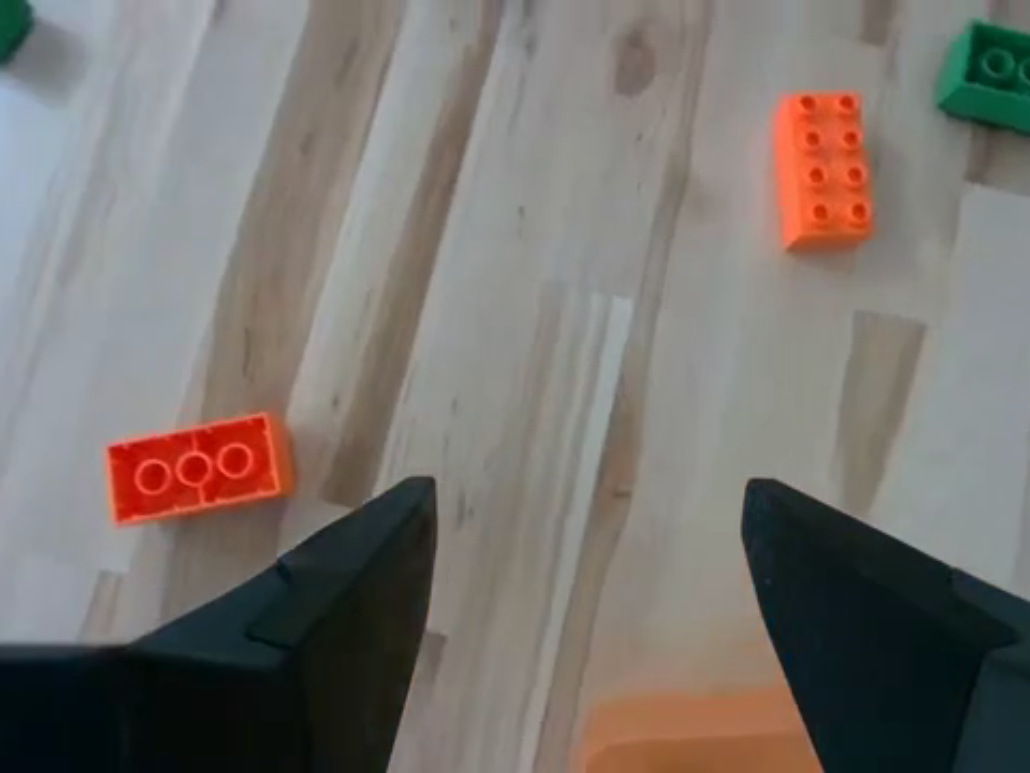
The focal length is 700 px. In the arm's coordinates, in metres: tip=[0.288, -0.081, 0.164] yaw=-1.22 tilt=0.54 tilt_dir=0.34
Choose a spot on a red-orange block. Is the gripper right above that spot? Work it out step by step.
Red-orange block: pixel (194, 471)
Going straight down, the gripper lands at: (562, 521)
Offset right in the picture: about -0.143 m
Offset up in the picture: about 0.018 m
Picture right, in the arm's axes = (cos(yaw), sin(yaw)) = (cos(-1.22), sin(-1.22)) = (0.344, -0.939)
Picture up, in the arm's axes = (-sin(yaw), cos(yaw)) = (0.939, 0.344)
Move = offset right * picture right + offset up * picture up = -0.143 * (0.344, -0.939) + 0.018 * (0.939, 0.344) = (-0.032, 0.140) m
Target = tip + move = (0.288, -0.081) + (-0.032, 0.140) = (0.256, 0.059) m
Length of the move = sqrt((-0.032)^2 + 0.140^2) = 0.144 m
Lined up (within 0.02 m)? 0.144 >= 0.02, so no
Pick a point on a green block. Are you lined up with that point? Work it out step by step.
Green block: pixel (1022, 82)
Going straight down, the gripper lands at: (562, 521)
Offset right in the picture: about 0.197 m
Offset up in the picture: about 0.183 m
Picture right, in the arm's axes = (cos(yaw), sin(yaw)) = (cos(-1.22), sin(-1.22)) = (0.344, -0.939)
Picture up, in the arm's axes = (-sin(yaw), cos(yaw)) = (0.939, 0.344)
Move = offset right * picture right + offset up * picture up = 0.197 * (0.344, -0.939) + 0.183 * (0.939, 0.344) = (0.240, -0.122) m
Target = tip + move = (0.288, -0.081) + (0.240, -0.122) = (0.528, -0.203) m
Length of the move = sqrt(0.240^2 + (-0.122)^2) = 0.269 m
Lined up (within 0.02 m)? 0.269 >= 0.02, so no
